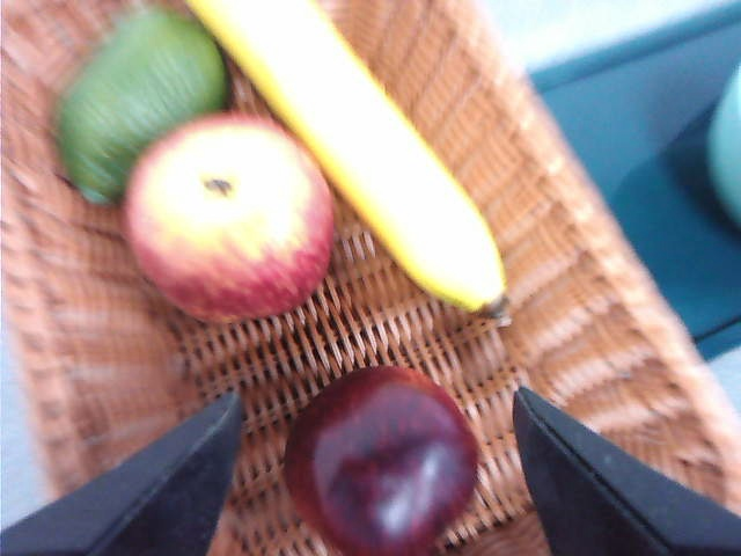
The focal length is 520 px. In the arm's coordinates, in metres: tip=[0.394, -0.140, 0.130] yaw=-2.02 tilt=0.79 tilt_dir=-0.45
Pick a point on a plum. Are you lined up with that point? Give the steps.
Plum: at (382, 456)
Going straight down, the gripper lands at: (383, 427)
Error right in the image ≈ -0.001 m
Error up in the image ≈ -0.008 m
Image right, in the arm's axes = (cos(yaw), sin(yaw)) = (cos(-2.02), sin(-2.02)) = (-0.434, -0.901)
Image up, in the arm's axes = (-sin(yaw), cos(yaw)) = (0.901, -0.434)
Move = error right · image right + error up · image up = -0.001 · (-0.434, -0.901) + (-0.008) · (0.901, -0.434) = (-0.007, 0.004) m
New position = tip + move = (0.394, -0.140) + (-0.007, 0.004) = (0.387, -0.136) m
Length of the move = √((-0.007)² + 0.004²) = 0.008 m
Lined up (within 0.02 m)? 0.008 < 0.02, so yes
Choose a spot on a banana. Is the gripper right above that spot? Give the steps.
Banana: at (353, 144)
Going straight down, the gripper lands at: (383, 427)
Error right in the image ≈ -0.011 m
Error up in the image ≈ 0.108 m
Image right, in the arm's axes = (cos(yaw), sin(yaw)) = (cos(-2.02), sin(-2.02)) = (-0.434, -0.901)
Image up, in the arm's axes = (-sin(yaw), cos(yaw)) = (0.901, -0.434)
Move = error right · image right + error up · image up = -0.011 · (-0.434, -0.901) + 0.108 · (0.901, -0.434) = (0.102, -0.037) m
New position = tip + move = (0.394, -0.140) + (0.102, -0.037) = (0.496, -0.177) m
Length of the move = √(0.102² + (-0.037)²) = 0.109 m
Lined up (within 0.02 m)? 0.109 ≥ 0.02, so no
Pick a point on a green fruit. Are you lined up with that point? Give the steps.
Green fruit: at (141, 96)
Going straight down, the gripper lands at: (383, 427)
Error right in the image ≈ -0.089 m
Error up in the image ≈ 0.120 m
Image right, in the arm's axes = (cos(yaw), sin(yaw)) = (cos(-2.02), sin(-2.02)) = (-0.434, -0.901)
Image up, in the arm's axes = (-sin(yaw), cos(yaw)) = (0.901, -0.434)
Move = error right · image right + error up · image up = -0.089 · (-0.434, -0.901) + 0.120 · (0.901, -0.434) = (0.147, 0.028) m
New position = tip + move = (0.394, -0.140) + (0.147, 0.028) = (0.541, -0.112) m
Length of the move = √(0.147² + 0.028²) = 0.150 m
Lined up (within 0.02 m)? 0.150 ≥ 0.02, so no
